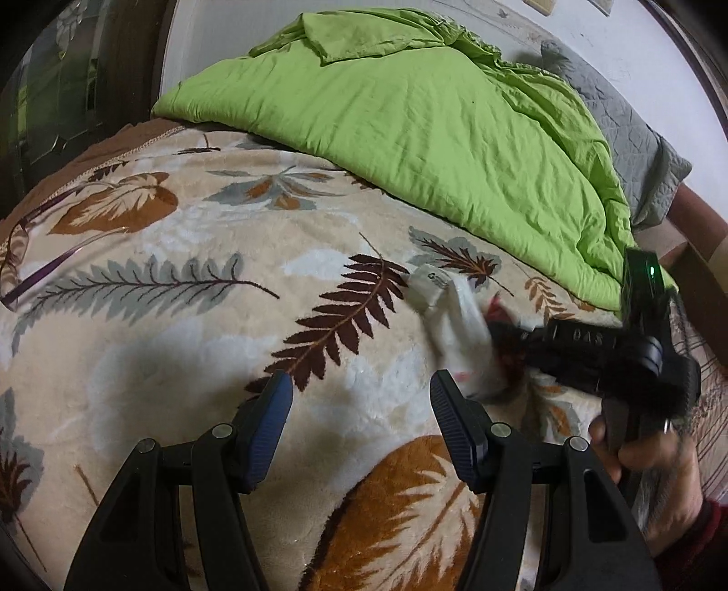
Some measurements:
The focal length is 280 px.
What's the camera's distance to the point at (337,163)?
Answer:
38.6 cm or so.
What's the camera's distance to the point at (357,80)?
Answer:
35.5 cm or so.
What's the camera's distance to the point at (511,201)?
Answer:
43.4 cm or so.
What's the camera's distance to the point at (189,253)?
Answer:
19.9 cm or so.
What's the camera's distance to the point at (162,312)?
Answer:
15.8 cm or so.
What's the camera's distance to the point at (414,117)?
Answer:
37.3 cm or so.
